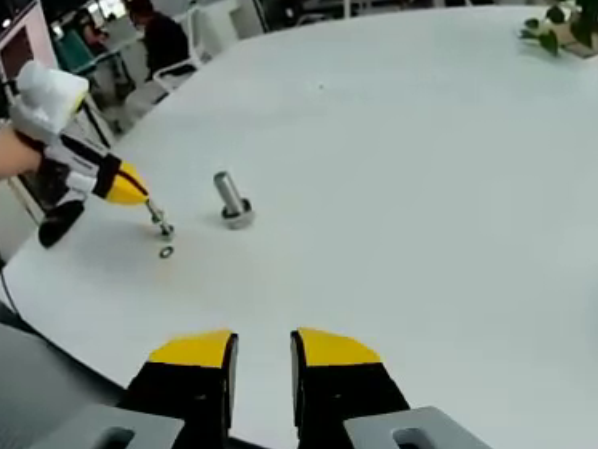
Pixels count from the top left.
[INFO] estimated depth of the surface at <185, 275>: 351 millimetres
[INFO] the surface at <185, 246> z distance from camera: 385 millimetres
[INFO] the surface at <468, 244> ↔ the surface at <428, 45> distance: 581 millimetres
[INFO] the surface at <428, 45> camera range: 661 millimetres
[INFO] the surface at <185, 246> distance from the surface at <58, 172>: 172 millimetres
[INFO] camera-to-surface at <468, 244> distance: 288 millimetres
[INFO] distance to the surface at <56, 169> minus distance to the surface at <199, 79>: -628 millimetres
